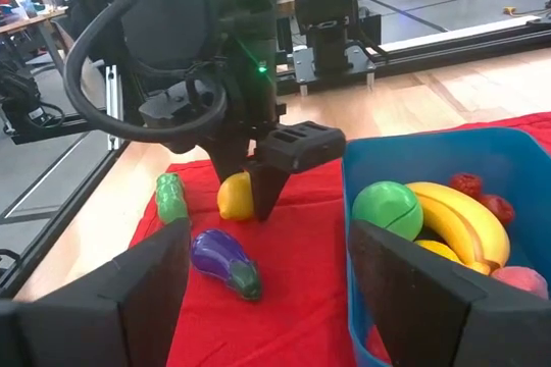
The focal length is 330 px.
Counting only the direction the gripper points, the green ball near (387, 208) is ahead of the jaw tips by 11.2 centimetres.
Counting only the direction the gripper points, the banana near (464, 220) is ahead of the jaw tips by 10.2 centimetres.
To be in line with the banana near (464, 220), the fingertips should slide 13.9 centimetres right.
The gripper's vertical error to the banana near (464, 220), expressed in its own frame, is 4.7 centimetres down.
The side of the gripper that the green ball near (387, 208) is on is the right.
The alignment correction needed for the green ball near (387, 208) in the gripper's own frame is 9.0 centimetres right and 4.2 centimetres down.
